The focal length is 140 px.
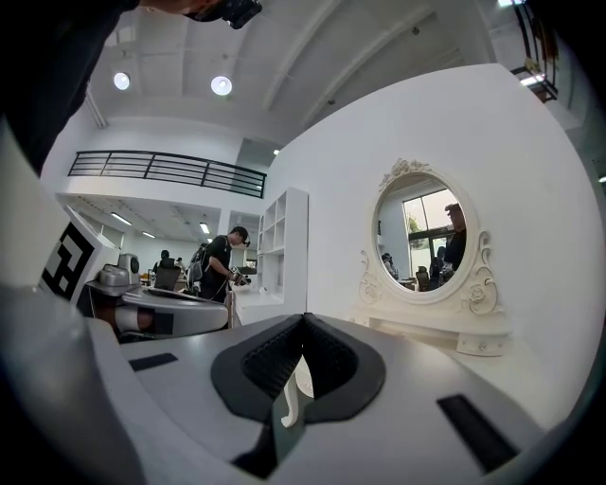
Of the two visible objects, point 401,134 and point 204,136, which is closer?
point 401,134

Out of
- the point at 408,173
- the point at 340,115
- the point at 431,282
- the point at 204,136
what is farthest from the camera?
the point at 204,136

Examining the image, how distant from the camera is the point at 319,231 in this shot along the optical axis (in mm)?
1228

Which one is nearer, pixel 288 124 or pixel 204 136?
pixel 204 136

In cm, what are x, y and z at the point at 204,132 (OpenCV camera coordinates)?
(-297.5, -336.7, 316.7)

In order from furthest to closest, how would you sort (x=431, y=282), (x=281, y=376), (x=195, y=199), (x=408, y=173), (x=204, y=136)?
(x=204, y=136), (x=195, y=199), (x=408, y=173), (x=431, y=282), (x=281, y=376)

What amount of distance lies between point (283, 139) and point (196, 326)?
5.293m

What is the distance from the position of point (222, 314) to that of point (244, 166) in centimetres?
474.1

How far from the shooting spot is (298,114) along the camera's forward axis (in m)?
3.691

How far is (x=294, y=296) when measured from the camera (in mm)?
1256

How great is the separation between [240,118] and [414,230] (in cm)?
529.7

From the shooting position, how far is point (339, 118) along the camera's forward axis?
1.144m

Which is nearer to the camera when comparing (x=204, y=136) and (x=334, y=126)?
(x=334, y=126)

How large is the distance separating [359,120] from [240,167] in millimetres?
3400

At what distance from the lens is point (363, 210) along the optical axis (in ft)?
2.707

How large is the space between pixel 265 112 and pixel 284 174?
338.3 cm

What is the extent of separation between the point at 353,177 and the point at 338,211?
0.878 feet

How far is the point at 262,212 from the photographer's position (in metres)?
3.393

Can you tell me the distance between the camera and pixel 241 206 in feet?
10.485

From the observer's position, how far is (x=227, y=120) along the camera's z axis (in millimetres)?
3255

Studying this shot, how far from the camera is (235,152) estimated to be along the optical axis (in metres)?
3.625

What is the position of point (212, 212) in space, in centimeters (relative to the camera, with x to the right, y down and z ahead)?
(-229.4, -77.9, 322.5)

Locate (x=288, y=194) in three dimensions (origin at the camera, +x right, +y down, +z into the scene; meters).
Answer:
(-0.151, -0.486, 1.377)
